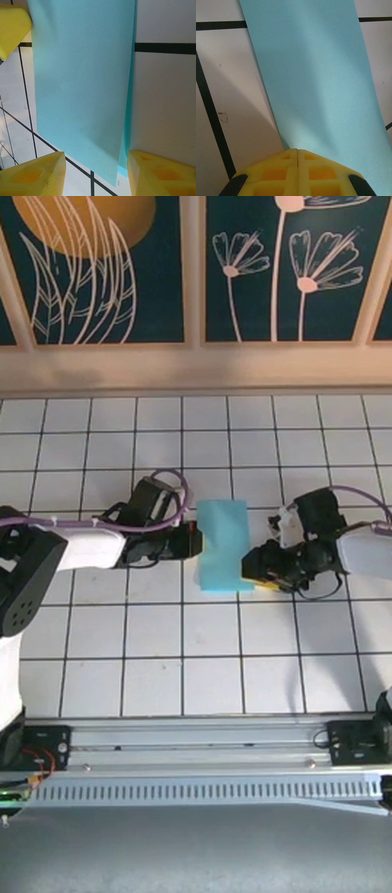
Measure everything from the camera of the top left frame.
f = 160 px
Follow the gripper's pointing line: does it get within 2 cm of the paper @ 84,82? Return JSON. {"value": false}
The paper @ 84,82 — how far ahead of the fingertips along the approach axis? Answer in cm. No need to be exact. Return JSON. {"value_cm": 3}
